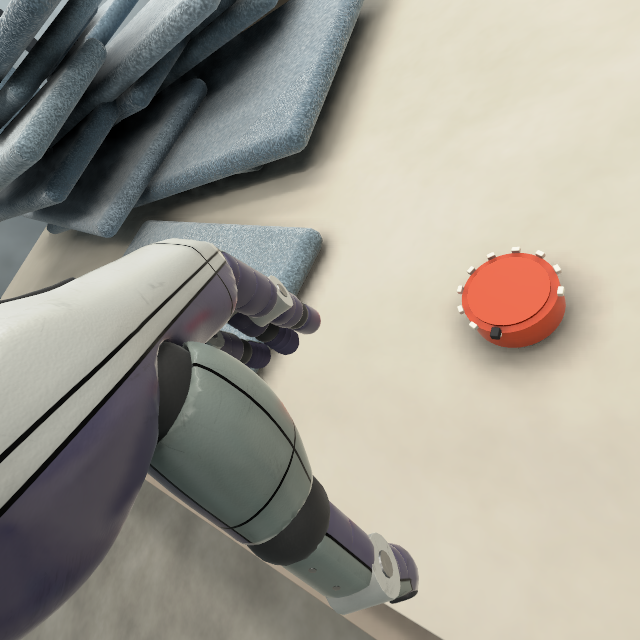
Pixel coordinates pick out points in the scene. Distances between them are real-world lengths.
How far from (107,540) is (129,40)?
4.174ft

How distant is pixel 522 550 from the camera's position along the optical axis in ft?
1.150

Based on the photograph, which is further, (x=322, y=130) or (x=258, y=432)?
(x=322, y=130)

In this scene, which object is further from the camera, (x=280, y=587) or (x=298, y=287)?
(x=280, y=587)

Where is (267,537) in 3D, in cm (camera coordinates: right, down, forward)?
(-1.2, 4.8, 9.1)

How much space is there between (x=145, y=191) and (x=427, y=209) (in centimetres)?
80.9

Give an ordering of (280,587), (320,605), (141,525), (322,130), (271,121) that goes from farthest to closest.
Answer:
(141,525) → (280,587) → (320,605) → (322,130) → (271,121)

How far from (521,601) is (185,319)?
38.9cm

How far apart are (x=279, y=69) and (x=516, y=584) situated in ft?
3.201

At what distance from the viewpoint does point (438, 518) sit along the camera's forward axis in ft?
1.314

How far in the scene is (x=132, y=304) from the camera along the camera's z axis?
8.0 cm

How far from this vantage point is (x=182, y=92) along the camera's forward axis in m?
1.085

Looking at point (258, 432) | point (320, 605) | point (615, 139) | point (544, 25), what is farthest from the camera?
point (320, 605)

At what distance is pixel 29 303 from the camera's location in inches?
2.70

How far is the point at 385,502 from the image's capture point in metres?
0.438

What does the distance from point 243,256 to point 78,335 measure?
0.694 meters

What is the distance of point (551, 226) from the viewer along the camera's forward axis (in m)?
0.467

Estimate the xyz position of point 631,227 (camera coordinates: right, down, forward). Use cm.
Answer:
(31.6, -9.4, 41.6)

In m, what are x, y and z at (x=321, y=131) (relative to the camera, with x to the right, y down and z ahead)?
(0.003, -0.399, 0.869)

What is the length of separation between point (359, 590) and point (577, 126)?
59.1cm

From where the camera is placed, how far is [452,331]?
1.579ft

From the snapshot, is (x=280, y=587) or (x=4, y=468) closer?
(x=4, y=468)

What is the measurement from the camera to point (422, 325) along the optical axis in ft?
1.670
